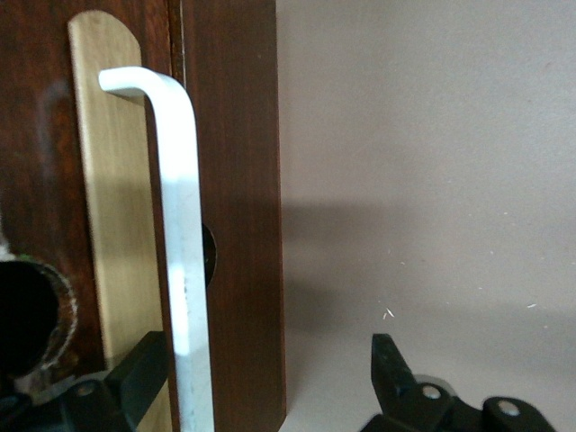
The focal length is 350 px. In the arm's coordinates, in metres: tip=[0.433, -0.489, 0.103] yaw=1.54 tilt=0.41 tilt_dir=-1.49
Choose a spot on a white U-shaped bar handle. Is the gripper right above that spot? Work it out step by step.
White U-shaped bar handle: pixel (173, 108)
Going straight down, the gripper lands at: (337, 281)
Gap right in the picture ≈ -0.012 m
Gap up in the picture ≈ 0.106 m
Picture right, in the arm's axes = (cos(yaw), sin(yaw)) = (cos(1.54), sin(1.54)) = (0.031, 1.000)
Picture up, in the arm's axes = (-sin(yaw), cos(yaw)) = (-1.000, 0.031)
Move = gap right × picture right + gap up × picture up = -0.012 × (0.031, 1.000) + 0.106 × (-1.000, 0.031) = (-0.106, -0.009) m
Target = tip + move = (0.433, -0.489) + (-0.106, -0.009) = (0.327, -0.498) m
Distance to move = √((-0.106)² + (-0.009)²) = 0.106 m
Lined up (within 0.02 m)? 0.106 ≥ 0.02, so no
